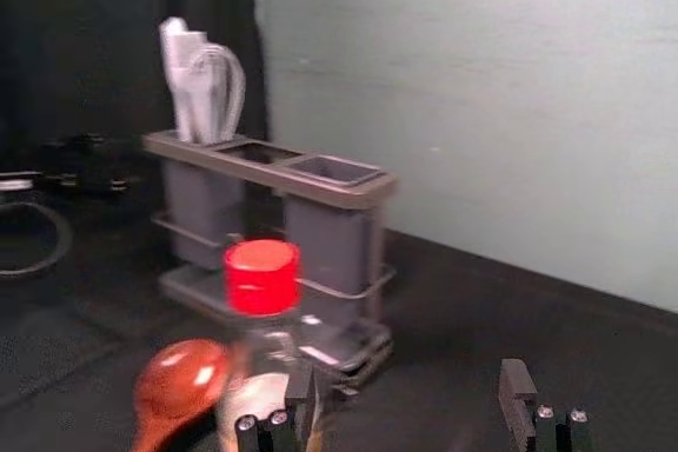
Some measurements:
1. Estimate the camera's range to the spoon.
Roughly 33.2 centimeters.
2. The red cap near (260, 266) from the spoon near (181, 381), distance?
Roughly 20.1 centimeters.
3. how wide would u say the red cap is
Roughly 2.8 centimeters.
